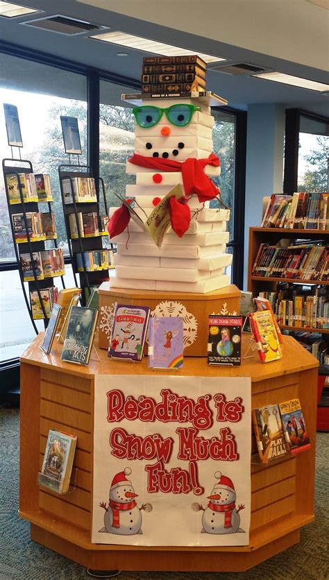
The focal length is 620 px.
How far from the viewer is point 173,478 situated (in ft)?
8.48

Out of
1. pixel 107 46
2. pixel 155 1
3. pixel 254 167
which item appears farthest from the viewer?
pixel 254 167

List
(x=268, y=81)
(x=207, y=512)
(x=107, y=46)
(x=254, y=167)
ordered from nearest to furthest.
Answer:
(x=207, y=512) → (x=107, y=46) → (x=268, y=81) → (x=254, y=167)

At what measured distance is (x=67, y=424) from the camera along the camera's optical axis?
2.76 m

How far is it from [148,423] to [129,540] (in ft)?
1.64

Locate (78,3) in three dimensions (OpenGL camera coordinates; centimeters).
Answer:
(-53, 176, -380)

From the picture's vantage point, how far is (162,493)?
258cm

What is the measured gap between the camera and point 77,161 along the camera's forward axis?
19.8ft

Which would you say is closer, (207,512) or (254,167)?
(207,512)

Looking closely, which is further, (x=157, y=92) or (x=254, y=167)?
(x=254, y=167)

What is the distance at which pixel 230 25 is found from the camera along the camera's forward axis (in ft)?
15.8

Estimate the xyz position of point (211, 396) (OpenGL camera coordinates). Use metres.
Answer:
(0.20, -0.44, -2.58)

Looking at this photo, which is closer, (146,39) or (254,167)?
(146,39)

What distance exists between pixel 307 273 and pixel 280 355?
2.27 metres

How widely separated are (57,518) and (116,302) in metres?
1.02

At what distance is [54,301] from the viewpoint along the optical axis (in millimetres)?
5070

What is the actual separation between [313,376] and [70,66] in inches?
163

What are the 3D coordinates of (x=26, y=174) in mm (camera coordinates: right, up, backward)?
(-1059, 888, -4762)

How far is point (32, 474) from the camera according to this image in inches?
115

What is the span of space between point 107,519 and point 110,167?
4449 mm

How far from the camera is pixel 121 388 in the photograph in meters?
2.57

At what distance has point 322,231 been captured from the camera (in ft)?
15.9

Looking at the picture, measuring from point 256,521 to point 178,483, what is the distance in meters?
0.42
